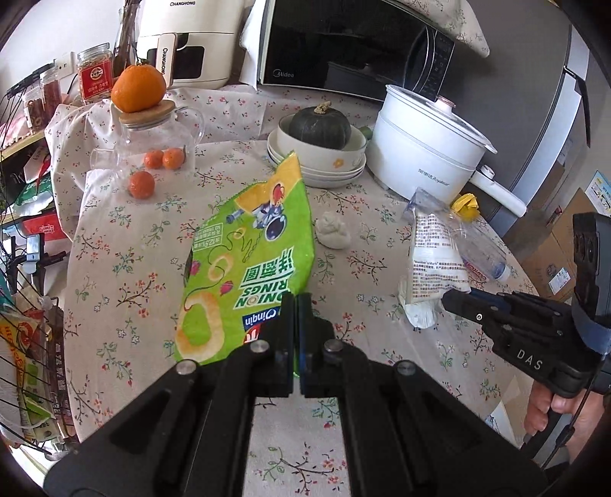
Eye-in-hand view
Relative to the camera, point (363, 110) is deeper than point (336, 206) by fourteen centimetres.
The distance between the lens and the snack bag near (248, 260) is sixteen centimetres.
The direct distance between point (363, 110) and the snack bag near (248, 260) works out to fifty-one centimetres.
